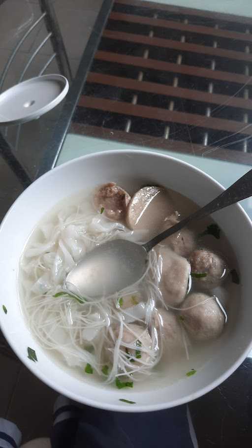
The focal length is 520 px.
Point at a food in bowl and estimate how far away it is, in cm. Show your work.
Location: (139, 307)
Edge pixels: (19, 283), (236, 286)
Apparent size = √((236 − 19)² + (286 − 283)²) = 217 px
Actual size ≈ 15.9 cm
Depth = focal length × actual size ÷ apparent size = 520 × 15.9 ÷ 217 = 38.1 cm
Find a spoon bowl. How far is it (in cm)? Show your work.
Location: (108, 269)
Edge pixels: (67, 288), (145, 251)
Apparent size = √((145 − 67)² + (288 − 251)²) = 86 px
Actual size ≈ 6.5 cm
Depth = focal length × actual size ÷ apparent size = 520 × 6.5 ÷ 86 = 39.3 cm
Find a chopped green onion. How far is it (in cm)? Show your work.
Location: (69, 296)
Edge pixels: (54, 294), (85, 301)
Apparent size = √((85 − 54)² + (301 − 294)²) = 32 px
Actual size ≈ 2.3 cm
Depth = focal length × actual size ÷ apparent size = 520 × 2.3 ÷ 32 = 37.4 cm
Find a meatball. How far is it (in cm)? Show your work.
Location: (173, 276)
Edge pixels: (168, 247), (176, 305)
Apparent size = √((176 − 168)² + (305 − 247)²) = 59 px
Actual size ≈ 4.3 cm
Depth = focal length × actual size ÷ apparent size = 520 × 4.3 ÷ 59 = 37.9 cm
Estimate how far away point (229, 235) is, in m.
0.382
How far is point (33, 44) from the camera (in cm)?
54.6
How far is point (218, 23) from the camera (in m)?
0.546
